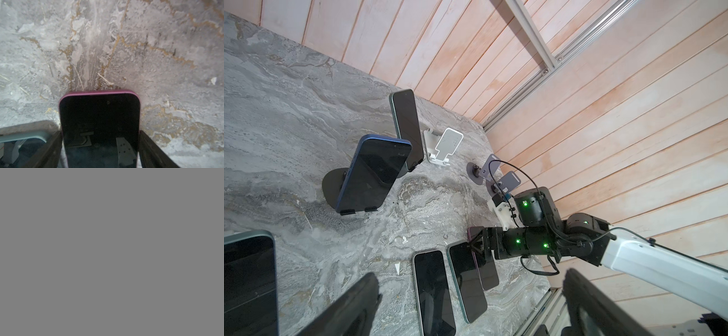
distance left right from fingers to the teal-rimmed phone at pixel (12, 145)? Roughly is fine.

Left by 8 centimeters.

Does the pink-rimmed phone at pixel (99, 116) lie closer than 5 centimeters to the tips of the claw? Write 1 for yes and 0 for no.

1

